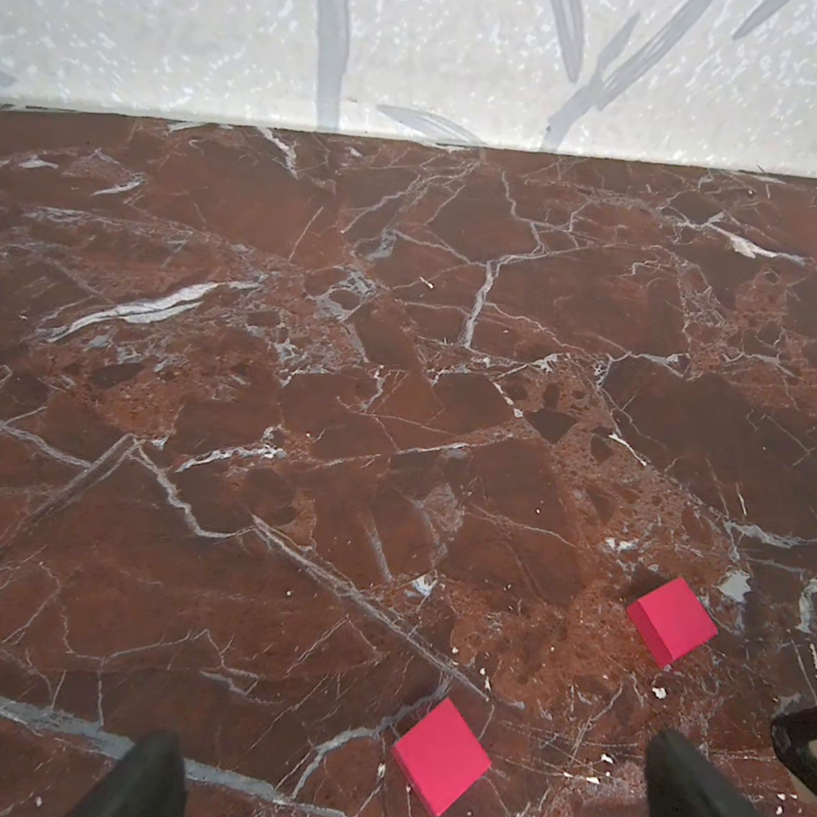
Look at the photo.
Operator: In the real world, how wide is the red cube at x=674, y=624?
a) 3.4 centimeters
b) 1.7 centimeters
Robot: a
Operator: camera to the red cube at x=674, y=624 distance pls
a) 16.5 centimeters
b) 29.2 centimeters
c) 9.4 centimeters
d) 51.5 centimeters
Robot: b
